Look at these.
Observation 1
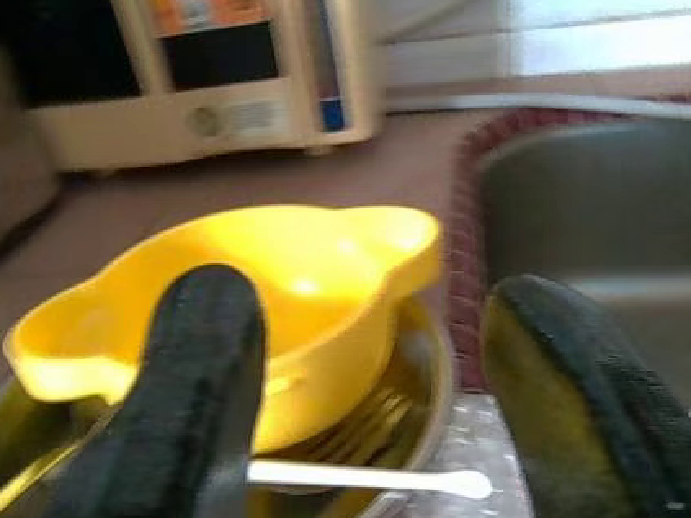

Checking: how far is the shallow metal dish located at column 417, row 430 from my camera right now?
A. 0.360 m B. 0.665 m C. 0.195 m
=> C
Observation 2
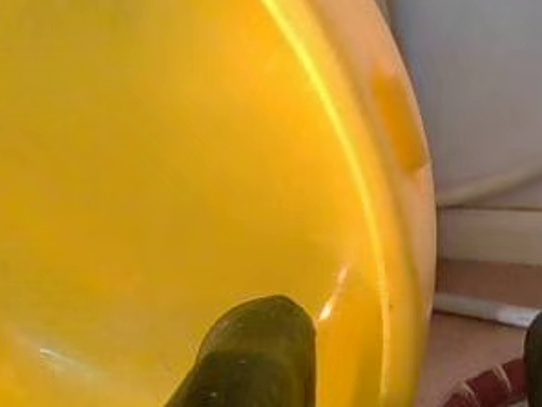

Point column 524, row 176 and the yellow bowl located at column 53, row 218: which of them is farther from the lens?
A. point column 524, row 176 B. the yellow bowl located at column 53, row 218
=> A
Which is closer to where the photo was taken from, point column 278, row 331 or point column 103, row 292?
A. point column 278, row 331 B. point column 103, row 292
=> A
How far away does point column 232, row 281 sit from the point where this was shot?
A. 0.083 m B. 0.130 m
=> B
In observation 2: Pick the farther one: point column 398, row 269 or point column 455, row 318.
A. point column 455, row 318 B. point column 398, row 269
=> A
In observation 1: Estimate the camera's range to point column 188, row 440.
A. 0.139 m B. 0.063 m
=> B
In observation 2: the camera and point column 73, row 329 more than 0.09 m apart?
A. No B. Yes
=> B
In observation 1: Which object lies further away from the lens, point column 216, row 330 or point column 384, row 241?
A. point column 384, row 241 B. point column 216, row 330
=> A
